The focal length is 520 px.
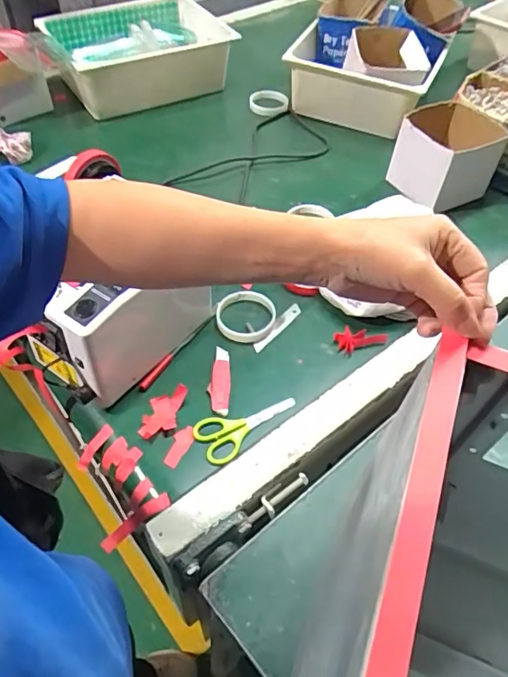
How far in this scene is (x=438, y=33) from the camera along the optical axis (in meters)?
1.046

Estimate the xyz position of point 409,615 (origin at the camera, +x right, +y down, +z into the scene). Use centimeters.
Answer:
(6.7, 12.0, 22.6)

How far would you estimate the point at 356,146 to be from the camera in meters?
1.086

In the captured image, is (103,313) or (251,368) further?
(251,368)

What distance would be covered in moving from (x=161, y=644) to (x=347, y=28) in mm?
1364

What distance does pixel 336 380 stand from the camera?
67.2 cm

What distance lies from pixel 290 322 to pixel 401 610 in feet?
1.769

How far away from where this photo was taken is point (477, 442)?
39.3 centimetres

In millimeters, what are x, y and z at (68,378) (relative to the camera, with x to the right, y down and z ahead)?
(-230, 50, 629)

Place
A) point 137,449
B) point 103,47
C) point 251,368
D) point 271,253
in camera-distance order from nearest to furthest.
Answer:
point 271,253 < point 137,449 < point 251,368 < point 103,47

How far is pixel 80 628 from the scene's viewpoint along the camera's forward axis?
363 mm

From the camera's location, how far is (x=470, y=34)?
1.228 meters

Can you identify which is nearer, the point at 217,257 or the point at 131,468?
the point at 217,257

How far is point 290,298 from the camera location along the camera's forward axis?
0.762 m

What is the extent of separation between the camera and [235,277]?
345mm

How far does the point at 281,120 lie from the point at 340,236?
2.928 feet

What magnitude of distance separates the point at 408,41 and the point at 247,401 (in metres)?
0.816

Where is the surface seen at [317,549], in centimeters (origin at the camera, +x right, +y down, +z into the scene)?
(6.6, 22.2, 54.4)

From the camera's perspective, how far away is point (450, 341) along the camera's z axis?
1.026 ft

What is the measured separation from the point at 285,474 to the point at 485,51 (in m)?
1.199

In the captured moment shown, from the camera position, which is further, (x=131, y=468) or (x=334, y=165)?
(x=334, y=165)

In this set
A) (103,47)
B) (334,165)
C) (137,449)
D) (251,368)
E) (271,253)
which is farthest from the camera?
(103,47)

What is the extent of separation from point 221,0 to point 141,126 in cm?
118.4
